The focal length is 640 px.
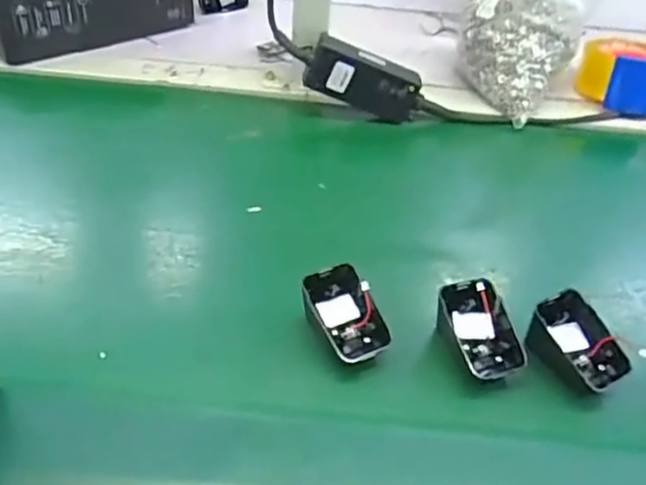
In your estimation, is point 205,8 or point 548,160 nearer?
point 548,160

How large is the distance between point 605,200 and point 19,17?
28.84 inches

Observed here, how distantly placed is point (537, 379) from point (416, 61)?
517mm

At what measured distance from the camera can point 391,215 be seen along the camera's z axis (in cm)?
73.1

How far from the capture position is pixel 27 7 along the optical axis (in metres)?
0.684

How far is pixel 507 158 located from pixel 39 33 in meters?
0.539

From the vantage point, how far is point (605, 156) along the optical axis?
79.0 centimetres

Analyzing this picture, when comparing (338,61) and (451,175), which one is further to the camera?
(451,175)

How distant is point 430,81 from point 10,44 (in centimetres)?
48.3

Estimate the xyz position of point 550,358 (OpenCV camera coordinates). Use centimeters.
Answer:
(15.8, 8.1, 44.4)

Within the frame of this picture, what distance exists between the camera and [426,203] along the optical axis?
2.378ft

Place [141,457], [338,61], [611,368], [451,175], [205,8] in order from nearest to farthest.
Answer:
[141,457], [611,368], [338,61], [451,175], [205,8]

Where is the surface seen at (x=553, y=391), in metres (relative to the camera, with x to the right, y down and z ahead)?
(0.159, 0.103, 0.439)

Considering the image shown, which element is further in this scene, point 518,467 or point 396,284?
point 396,284

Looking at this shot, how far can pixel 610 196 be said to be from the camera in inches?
32.61

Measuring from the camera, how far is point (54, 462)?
36.3 centimetres

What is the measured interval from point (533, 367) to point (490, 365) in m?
0.035

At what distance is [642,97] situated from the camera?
0.716 meters

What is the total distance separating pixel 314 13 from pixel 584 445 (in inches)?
18.32

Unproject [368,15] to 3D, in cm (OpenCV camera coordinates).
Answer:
(6.6, -33.1, 92.9)

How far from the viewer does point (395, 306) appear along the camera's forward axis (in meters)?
0.748

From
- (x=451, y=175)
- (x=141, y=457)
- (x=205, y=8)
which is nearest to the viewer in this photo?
(x=141, y=457)

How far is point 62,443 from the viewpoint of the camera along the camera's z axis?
0.370 m
